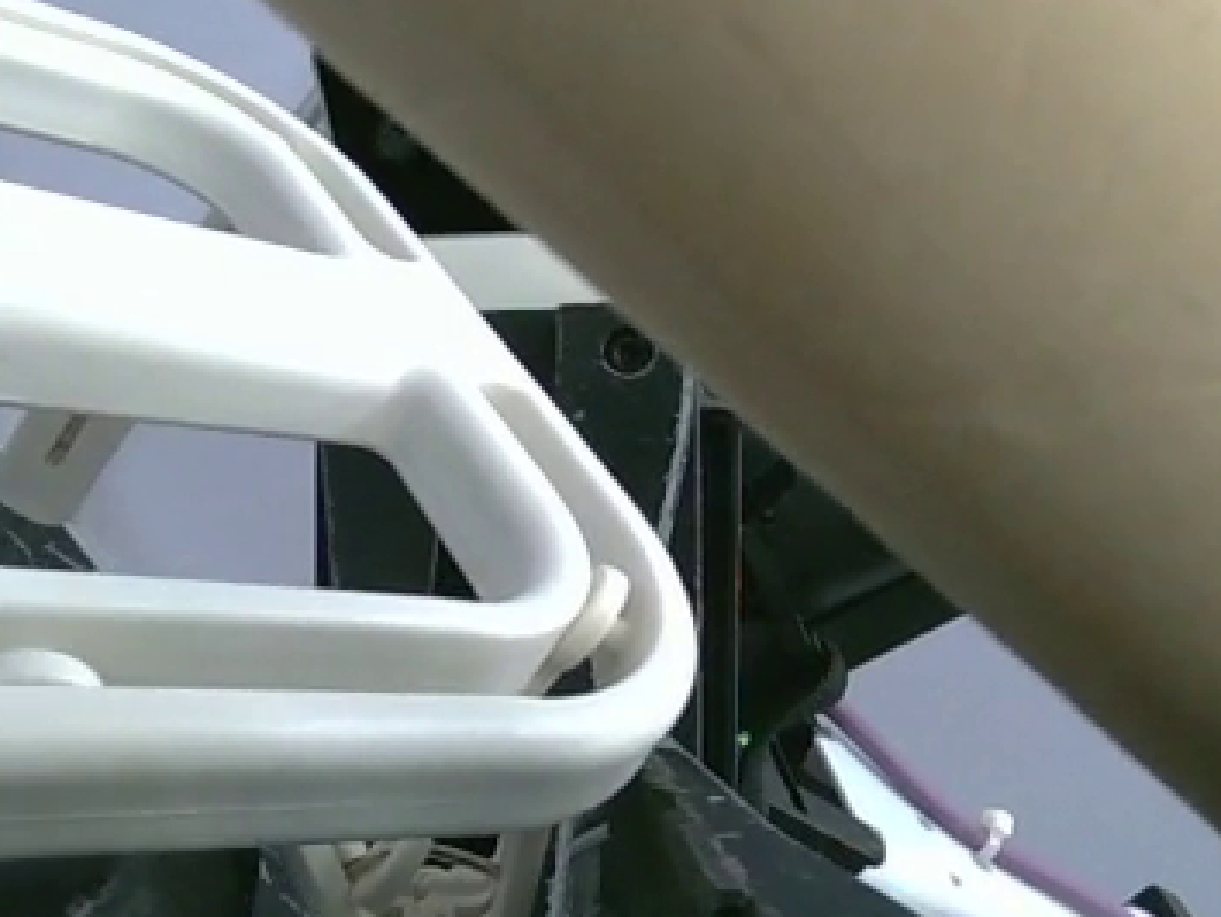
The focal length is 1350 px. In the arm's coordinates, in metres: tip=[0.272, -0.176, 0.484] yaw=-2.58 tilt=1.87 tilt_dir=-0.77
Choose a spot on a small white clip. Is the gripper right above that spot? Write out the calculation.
Small white clip: at (419, 915)
Spot straight below the gripper: below the image
Gap right in the image ≈ 0.005 m
Gap up in the image ≈ -0.017 m (measured parallel to the ground, though from here the point appears above the landing spot)
Image right, in the arm's axes = (cos(yaw), sin(yaw)) = (cos(-2.58), sin(-2.58)) = (-0.846, -0.533)
Image up, in the arm's axes = (-sin(yaw), cos(yaw)) = (0.533, -0.846)
Move = gap right · image right + gap up · image up = 0.005 · (-0.846, -0.533) + (-0.017) · (0.533, -0.846) = (-0.013, 0.012) m
New position = tip + move = (0.272, -0.176) + (-0.013, 0.012) = (0.259, -0.164) m
Length of the move = √((-0.013)² + 0.012²) = 0.018 m
Lined up (within 0.02 m)? 0.018 < 0.02, so yes
